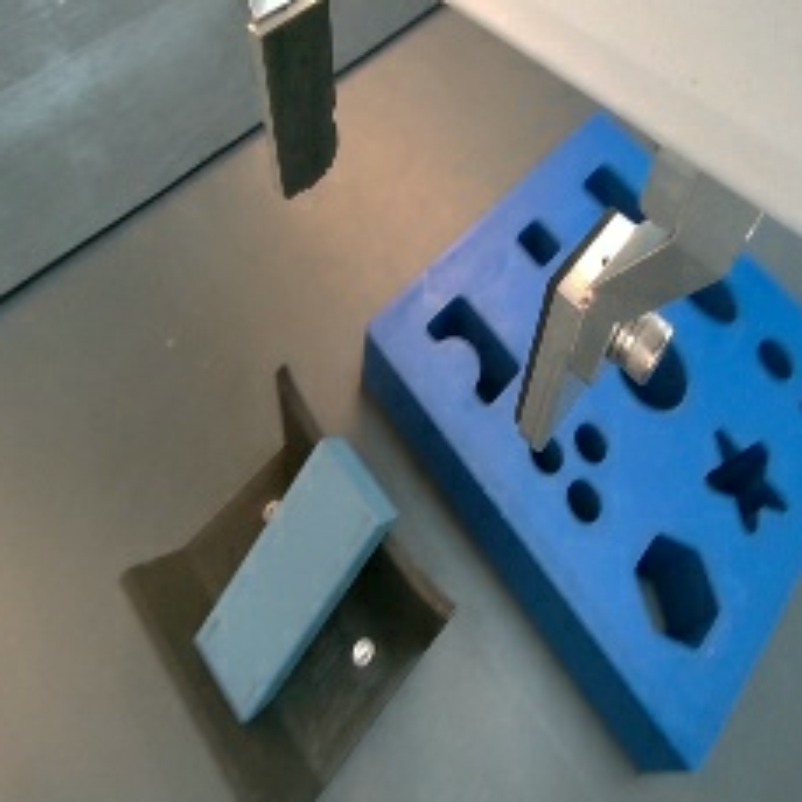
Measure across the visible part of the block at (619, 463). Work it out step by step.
True size ≈ 23.3 cm
Opposite edges: (502, 573), (791, 303)
Size in the image = √((791 − 502)² + (573 − 303)²) = 396 px
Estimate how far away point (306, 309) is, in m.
0.371
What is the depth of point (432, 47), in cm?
48.2
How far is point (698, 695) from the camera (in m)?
0.255
